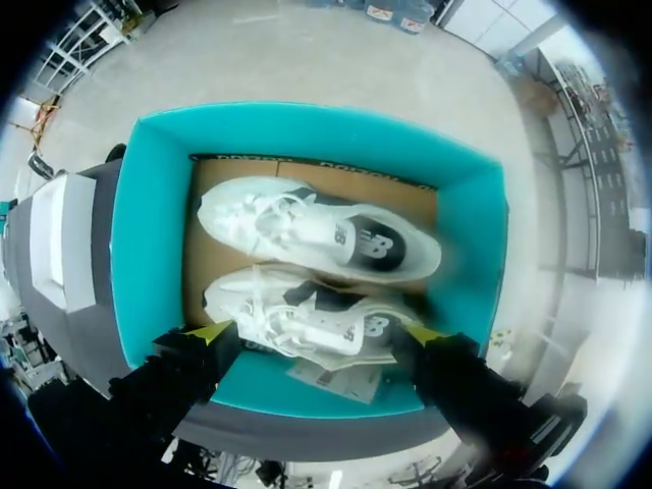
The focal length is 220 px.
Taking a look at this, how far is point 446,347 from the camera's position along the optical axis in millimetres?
67

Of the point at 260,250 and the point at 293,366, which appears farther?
the point at 293,366

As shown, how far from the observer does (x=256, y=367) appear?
231 millimetres

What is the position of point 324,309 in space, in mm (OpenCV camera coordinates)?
(6, 68, 225)

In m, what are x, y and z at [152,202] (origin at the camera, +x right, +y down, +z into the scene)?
(-0.201, -0.053, 0.198)

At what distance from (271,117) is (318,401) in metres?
0.281

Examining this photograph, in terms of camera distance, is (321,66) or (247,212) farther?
(321,66)

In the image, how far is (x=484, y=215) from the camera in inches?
7.60

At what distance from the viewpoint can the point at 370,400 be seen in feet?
0.616

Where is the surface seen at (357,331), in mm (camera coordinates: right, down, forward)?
(41, 93, 219)

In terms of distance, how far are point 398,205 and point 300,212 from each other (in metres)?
0.171

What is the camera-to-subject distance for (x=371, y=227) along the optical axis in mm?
262

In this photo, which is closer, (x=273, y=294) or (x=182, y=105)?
(x=273, y=294)

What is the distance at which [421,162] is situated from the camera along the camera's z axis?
217 mm

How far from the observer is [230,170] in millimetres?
288

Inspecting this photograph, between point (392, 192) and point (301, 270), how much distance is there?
6.99 inches

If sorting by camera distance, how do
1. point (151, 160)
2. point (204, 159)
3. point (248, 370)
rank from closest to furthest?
point (151, 160) < point (248, 370) < point (204, 159)

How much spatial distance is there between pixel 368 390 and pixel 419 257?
164 millimetres

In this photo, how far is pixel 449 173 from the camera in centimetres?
22.4

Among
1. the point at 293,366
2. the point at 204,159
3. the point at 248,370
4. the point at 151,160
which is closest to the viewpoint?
the point at 151,160

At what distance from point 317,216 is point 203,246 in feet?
0.628

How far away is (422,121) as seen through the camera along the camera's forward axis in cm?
31.1

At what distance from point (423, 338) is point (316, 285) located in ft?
0.617
